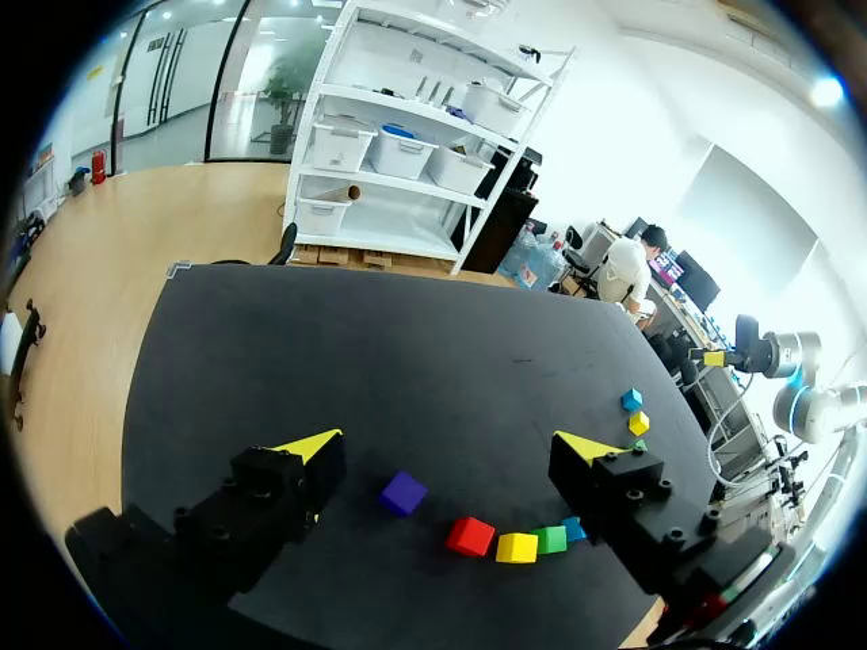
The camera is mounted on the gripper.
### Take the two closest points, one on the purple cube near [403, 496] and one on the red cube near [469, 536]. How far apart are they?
0.043 metres.

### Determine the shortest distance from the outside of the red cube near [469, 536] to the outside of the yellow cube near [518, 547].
0.021 metres.

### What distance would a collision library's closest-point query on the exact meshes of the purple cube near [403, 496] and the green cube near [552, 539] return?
0.133 metres.

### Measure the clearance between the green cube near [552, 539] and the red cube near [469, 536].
0.060 metres.

